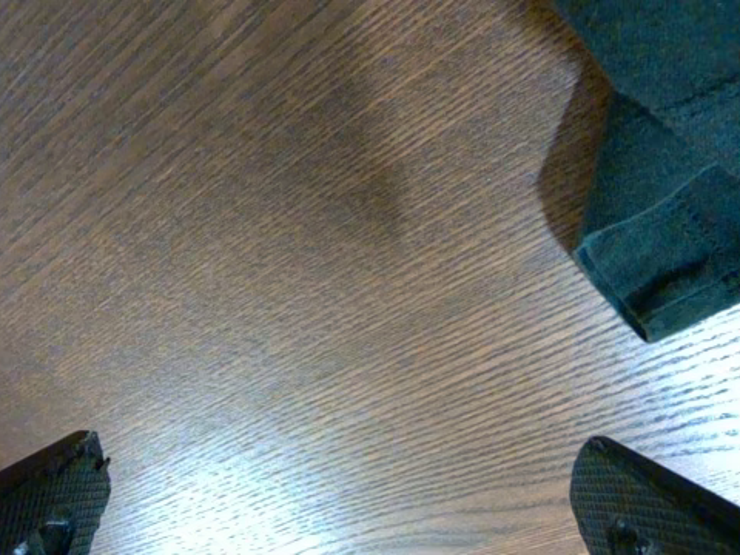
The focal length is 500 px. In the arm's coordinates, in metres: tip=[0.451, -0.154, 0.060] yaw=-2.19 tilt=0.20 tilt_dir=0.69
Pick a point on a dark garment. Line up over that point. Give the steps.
Dark garment: at (708, 230)
Where the gripper would land: (380, 312)
Gap right in the image: about 0.082 m
Gap up in the image: about 0.033 m
Image right, in the arm's axes = (cos(yaw), sin(yaw)) = (cos(-2.19), sin(-2.19)) = (-0.580, -0.814)
Image up, in the arm's axes = (-sin(yaw), cos(yaw)) = (0.814, -0.580)
Move = gap right * image right + gap up * image up = 0.082 * (-0.580, -0.814) + 0.033 * (0.814, -0.580) = (-0.021, -0.086) m
Goal = tip + move = (0.451, -0.154) + (-0.021, -0.086) = (0.430, -0.240) m
Distance to move = sqrt((-0.021)^2 + (-0.086)^2) = 0.089 m
Lined up already (within 0.02 m)? 0.089 >= 0.02, so no
